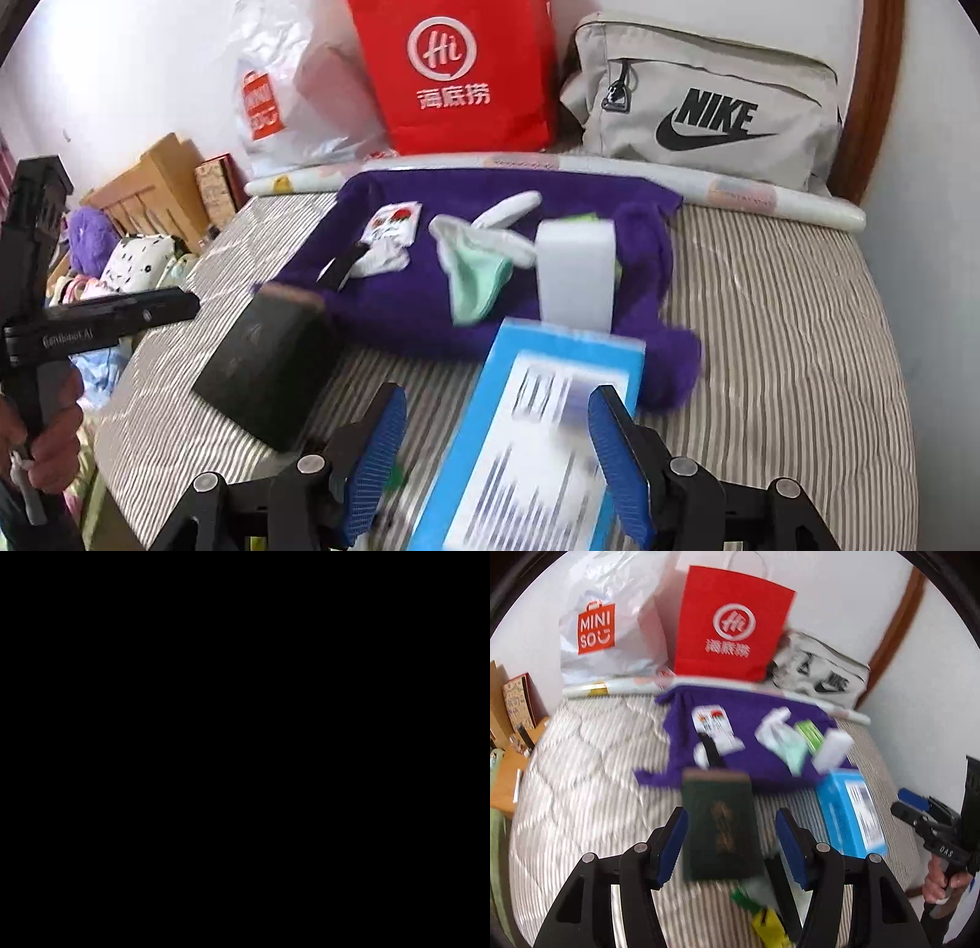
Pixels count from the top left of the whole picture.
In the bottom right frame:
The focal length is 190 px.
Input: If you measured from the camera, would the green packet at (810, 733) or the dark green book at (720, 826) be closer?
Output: the dark green book
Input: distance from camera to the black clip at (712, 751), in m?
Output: approximately 0.270m
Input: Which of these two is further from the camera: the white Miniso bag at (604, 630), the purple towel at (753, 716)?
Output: the purple towel
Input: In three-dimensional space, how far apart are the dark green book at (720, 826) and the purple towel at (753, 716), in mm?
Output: approximately 260mm
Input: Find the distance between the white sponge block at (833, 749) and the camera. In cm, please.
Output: approximately 29.6cm
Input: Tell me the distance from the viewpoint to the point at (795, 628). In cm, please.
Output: approximately 36.8cm
